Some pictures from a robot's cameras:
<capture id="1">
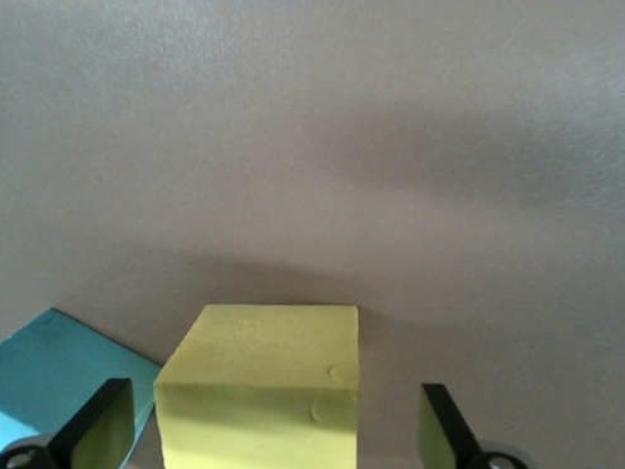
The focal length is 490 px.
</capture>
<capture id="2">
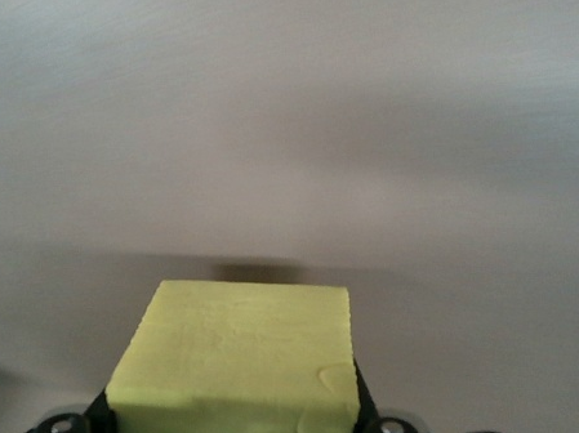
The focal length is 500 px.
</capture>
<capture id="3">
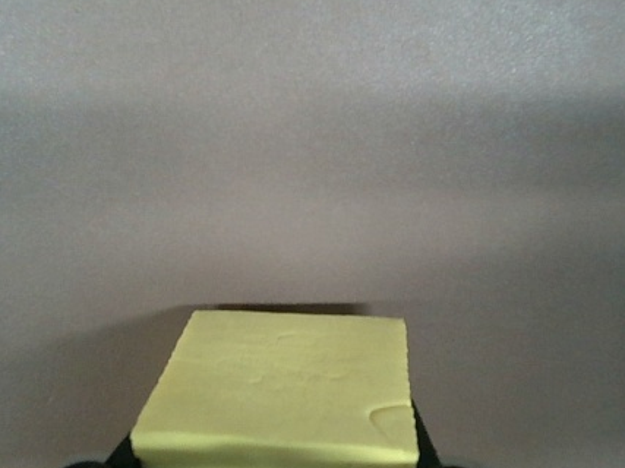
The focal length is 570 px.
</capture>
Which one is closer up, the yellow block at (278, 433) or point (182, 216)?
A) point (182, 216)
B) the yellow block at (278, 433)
B
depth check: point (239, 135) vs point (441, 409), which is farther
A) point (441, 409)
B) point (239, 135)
A
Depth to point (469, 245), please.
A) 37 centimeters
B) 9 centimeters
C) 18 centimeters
C
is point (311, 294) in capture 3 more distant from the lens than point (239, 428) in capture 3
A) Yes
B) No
A
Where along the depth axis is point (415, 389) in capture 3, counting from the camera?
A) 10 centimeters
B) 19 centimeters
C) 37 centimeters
B
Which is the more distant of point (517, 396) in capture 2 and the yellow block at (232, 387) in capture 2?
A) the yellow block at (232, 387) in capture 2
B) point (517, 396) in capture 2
B
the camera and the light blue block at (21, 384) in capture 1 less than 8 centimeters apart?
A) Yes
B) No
B
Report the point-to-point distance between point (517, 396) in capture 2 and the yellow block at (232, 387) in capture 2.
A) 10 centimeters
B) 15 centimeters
B
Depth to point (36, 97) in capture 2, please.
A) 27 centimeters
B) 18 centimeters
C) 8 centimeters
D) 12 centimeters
B
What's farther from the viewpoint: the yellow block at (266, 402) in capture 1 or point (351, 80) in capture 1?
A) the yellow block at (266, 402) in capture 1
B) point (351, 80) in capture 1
B
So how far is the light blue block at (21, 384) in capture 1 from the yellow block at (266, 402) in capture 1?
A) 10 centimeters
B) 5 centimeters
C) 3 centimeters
A
